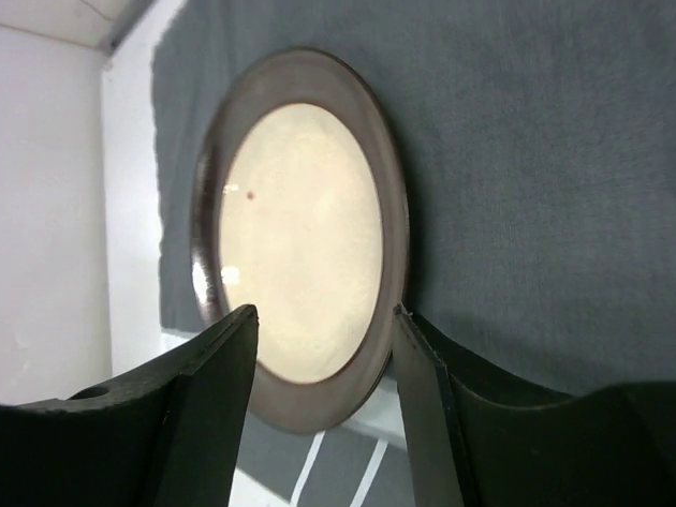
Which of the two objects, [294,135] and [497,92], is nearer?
[497,92]

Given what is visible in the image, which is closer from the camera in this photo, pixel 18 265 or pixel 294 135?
pixel 294 135

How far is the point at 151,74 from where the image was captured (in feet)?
1.597

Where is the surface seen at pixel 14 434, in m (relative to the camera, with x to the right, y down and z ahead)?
(-0.033, 0.019, 0.043)

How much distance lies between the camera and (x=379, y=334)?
197 millimetres

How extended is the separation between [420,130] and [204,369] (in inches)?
6.08

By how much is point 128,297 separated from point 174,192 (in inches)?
9.12

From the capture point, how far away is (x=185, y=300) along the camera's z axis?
0.419 m

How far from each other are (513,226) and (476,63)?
70mm

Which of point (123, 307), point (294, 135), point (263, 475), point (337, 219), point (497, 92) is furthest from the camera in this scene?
point (123, 307)

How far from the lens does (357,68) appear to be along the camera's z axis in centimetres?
22.9

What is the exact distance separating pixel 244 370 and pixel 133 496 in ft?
0.195

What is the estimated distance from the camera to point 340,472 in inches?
10.05

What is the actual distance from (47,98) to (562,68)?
0.727m

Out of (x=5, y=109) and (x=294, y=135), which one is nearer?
(x=294, y=135)

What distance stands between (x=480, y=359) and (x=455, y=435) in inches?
1.14

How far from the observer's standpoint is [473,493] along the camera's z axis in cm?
6.5

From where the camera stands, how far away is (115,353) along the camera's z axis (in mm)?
647

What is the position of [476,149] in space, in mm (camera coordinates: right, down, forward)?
(59, -44, 180)

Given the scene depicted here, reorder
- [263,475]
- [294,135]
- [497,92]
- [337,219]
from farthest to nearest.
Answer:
[263,475] → [294,135] → [337,219] → [497,92]

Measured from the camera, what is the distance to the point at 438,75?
0.629ft

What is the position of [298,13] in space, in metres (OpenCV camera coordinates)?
(-0.024, -0.149, 0.262)

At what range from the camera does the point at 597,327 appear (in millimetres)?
148
